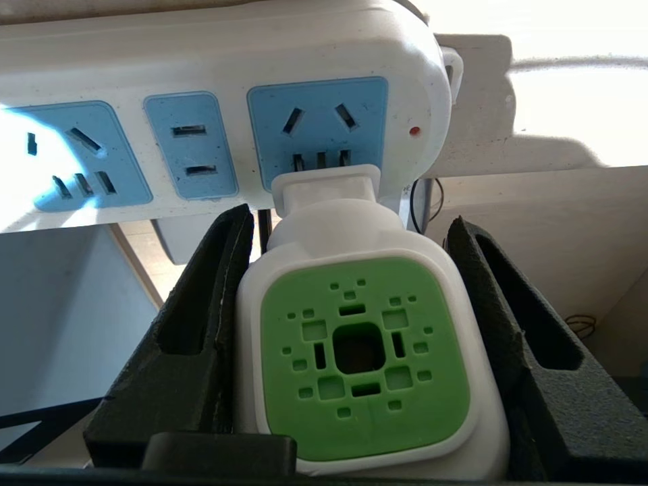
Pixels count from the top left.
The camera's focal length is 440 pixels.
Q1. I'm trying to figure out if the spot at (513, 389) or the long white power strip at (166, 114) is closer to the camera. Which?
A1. spot at (513, 389)

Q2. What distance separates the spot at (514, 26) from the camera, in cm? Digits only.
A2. 14.1

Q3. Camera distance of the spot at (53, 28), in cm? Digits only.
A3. 12.2

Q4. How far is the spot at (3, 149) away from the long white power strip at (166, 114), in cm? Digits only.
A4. 5.2

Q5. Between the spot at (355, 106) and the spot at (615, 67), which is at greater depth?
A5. spot at (615, 67)

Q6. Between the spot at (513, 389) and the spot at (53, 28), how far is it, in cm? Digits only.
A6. 14.9

